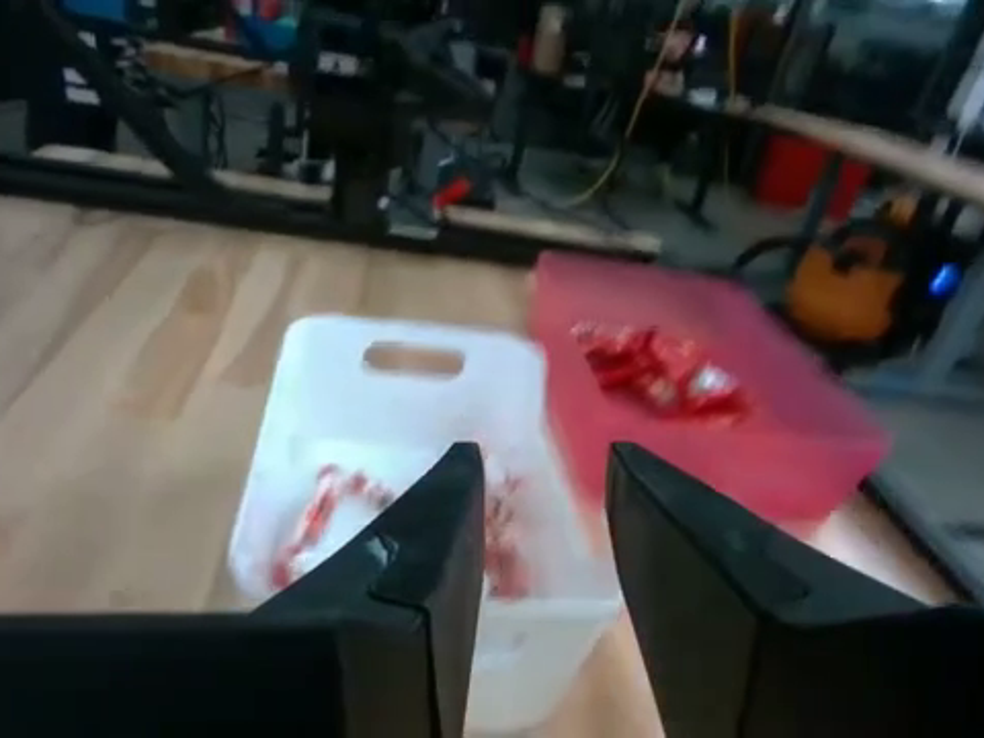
gripper tip distance to the white bin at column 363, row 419 (metres) = 0.29
